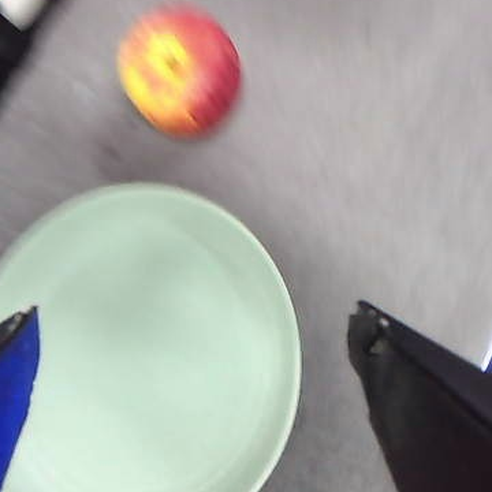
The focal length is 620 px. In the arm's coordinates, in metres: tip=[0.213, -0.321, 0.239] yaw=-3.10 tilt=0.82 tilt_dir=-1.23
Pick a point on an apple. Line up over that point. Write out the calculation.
Apple: at (179, 69)
Going straight down, the gripper lands at: (330, 417)
Offset right in the picture ~ -0.059 m
Offset up in the picture ~ 0.187 m
Picture right, in the arm's axes = (cos(yaw), sin(yaw)) = (cos(-3.10), sin(-3.10)) = (-0.999, -0.042)
Picture up, in the arm's axes = (-sin(yaw), cos(yaw)) = (0.042, -0.999)
Move = offset right * picture right + offset up * picture up = -0.059 * (-0.999, -0.042) + 0.187 * (0.042, -0.999) = (0.067, -0.184) m
New position = tip + move = (0.213, -0.321) + (0.067, -0.184) = (0.280, -0.505) m
Length of the move = sqrt(0.067**2 + (-0.184)**2) = 0.196 m
Lined up before the move (within 0.02 m)? 0.196 >= 0.02, so no
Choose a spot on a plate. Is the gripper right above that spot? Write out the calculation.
Plate: at (145, 349)
Going straight down, the gripper lands at: (330, 417)
Offset right in the picture ~ -0.104 m
Offset up in the picture ~ 0.041 m
Picture right, in the arm's axes = (cos(yaw), sin(yaw)) = (cos(-3.10), sin(-3.10)) = (-0.999, -0.042)
Picture up, in the arm's axes = (-sin(yaw), cos(yaw)) = (0.042, -0.999)
Move = offset right * picture right + offset up * picture up = -0.104 * (-0.999, -0.042) + 0.041 * (0.042, -0.999) = (0.106, -0.037) m
New position = tip + move = (0.213, -0.321) + (0.106, -0.037) = (0.319, -0.358) m
Length of the move = sqrt(0.106**2 + (-0.037)**2) = 0.112 m
Lined up (within 0.02 m)? 0.112 >= 0.02, so no
